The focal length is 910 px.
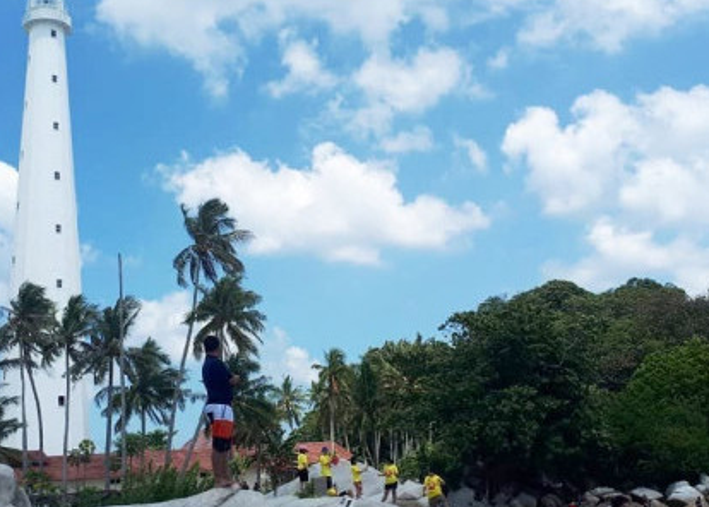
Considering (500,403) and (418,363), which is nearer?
(500,403)

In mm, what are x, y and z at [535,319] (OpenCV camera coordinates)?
(7670, 2783, 39489)

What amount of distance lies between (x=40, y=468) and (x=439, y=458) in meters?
26.2

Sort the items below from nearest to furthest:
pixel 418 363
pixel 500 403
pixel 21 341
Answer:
pixel 500 403
pixel 21 341
pixel 418 363

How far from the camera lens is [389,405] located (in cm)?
6398

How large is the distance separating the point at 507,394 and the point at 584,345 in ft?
18.4

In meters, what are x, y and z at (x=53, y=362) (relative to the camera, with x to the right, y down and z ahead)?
(-18.26, 6.60, 55.30)

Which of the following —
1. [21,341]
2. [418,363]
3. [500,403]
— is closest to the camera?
[500,403]

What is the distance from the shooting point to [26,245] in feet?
179

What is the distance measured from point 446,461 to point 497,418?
4.94 m

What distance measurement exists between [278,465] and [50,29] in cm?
3100

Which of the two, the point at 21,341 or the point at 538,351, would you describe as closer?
the point at 538,351

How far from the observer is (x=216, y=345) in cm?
1209

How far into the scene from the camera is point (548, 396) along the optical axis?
126 ft

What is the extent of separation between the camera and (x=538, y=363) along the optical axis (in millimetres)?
39167

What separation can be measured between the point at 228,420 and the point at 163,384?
139 feet

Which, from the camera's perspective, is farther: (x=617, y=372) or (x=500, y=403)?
(x=617, y=372)

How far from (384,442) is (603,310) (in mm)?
21139

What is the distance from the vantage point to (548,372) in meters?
39.4

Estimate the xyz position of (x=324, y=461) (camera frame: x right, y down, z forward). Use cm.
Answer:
(-93, 633, 2829)

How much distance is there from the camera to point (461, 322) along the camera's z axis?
4232 centimetres

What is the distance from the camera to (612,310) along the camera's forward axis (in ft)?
212

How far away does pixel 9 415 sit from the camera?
56770 mm
